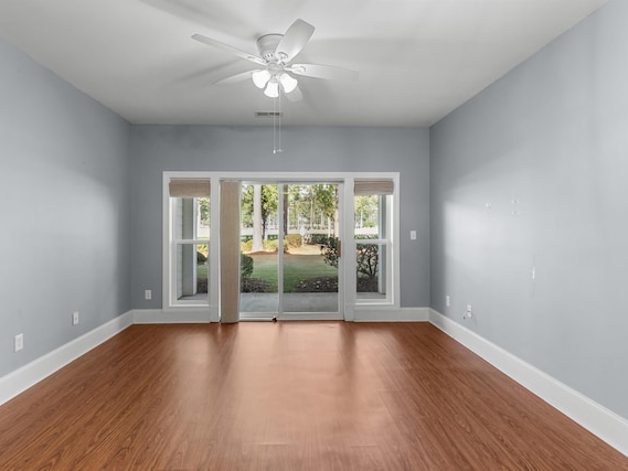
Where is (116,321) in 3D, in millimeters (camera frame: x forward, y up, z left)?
(4800, -1066, 2449)

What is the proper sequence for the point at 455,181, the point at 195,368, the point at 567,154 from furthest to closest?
the point at 455,181 → the point at 195,368 → the point at 567,154

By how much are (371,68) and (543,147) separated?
157cm

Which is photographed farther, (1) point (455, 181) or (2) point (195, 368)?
(1) point (455, 181)

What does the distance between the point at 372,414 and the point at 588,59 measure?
9.22 feet

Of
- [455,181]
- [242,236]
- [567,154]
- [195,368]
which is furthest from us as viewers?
[242,236]

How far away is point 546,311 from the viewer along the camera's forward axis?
3069 millimetres

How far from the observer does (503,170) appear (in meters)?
3.67

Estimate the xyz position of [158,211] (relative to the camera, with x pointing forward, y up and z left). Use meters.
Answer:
(5.34, 0.33, 2.14)

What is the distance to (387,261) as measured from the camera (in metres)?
5.66

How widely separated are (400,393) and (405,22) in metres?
2.74

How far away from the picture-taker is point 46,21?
2.68m

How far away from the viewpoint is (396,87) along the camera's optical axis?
4.01 metres

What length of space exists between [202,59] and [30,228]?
202 cm

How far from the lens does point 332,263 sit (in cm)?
570

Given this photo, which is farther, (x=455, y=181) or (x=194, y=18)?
(x=455, y=181)

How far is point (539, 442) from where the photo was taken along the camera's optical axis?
2.39m

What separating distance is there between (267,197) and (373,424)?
3725 mm

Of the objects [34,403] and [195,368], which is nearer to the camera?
[34,403]

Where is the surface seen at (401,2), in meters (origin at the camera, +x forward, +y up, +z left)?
(2.50, 1.48, -0.55)

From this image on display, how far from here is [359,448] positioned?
90.4 inches

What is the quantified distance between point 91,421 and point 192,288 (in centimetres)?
300

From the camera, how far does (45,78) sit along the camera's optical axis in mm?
3426
